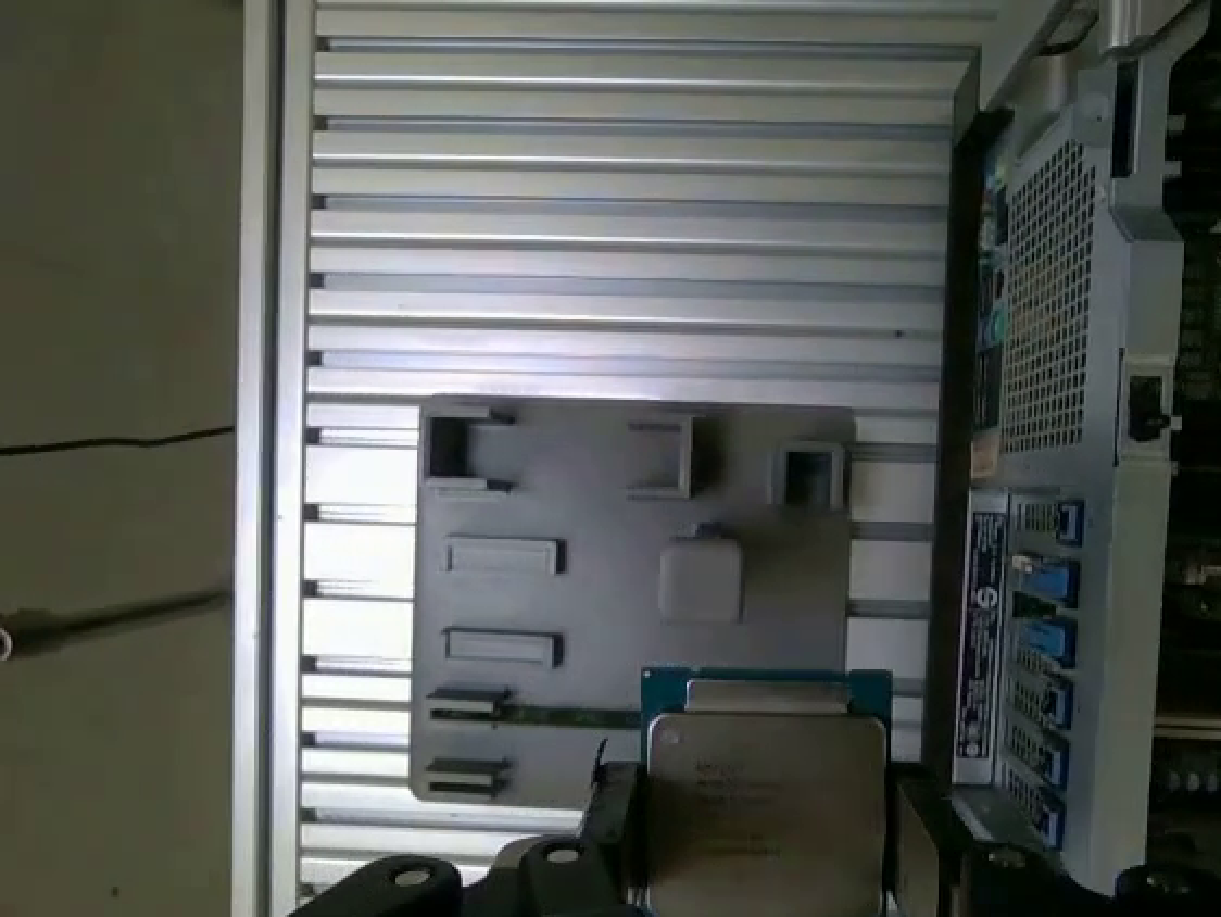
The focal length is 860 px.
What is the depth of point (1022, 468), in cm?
33.9
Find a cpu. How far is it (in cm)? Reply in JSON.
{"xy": [765, 835], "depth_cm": 15.5}
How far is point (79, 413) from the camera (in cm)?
128.2
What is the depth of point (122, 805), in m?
1.320
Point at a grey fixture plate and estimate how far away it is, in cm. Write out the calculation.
Position in the image: (611, 589)
Edges: (416, 598), (844, 612)
Apparent size = sqrt((844 - 416)^2 + (612 - 598)^2) = 428 px
Physical size: about 21.6 cm
Distance from the camera = focal length * physical size / apparent size = 860 * 21.6 / 428 = 43.4 cm
